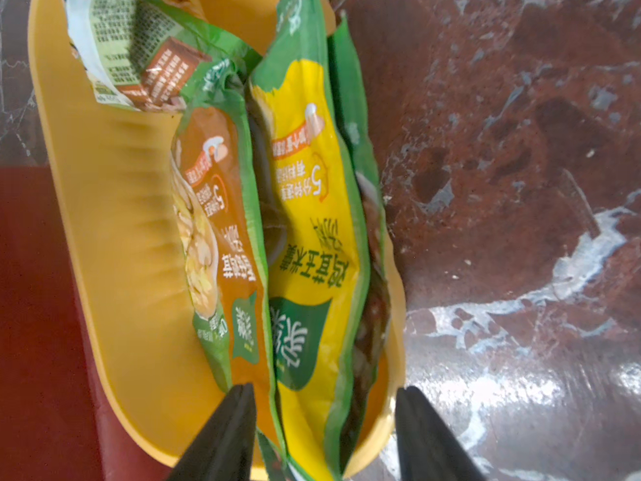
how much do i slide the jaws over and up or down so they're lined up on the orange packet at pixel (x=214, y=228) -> left 4.8 centimeters; up 1.6 centimeters
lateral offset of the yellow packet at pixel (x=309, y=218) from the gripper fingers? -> left 0.5 centimeters
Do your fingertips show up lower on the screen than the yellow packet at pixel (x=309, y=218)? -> yes
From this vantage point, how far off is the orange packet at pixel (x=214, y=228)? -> roughly 14.5 centimeters
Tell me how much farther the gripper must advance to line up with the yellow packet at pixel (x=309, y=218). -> roughly 3.6 centimeters
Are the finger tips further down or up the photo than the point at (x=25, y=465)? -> up
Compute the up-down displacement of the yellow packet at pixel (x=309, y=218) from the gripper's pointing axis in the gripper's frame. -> up 3.6 centimeters
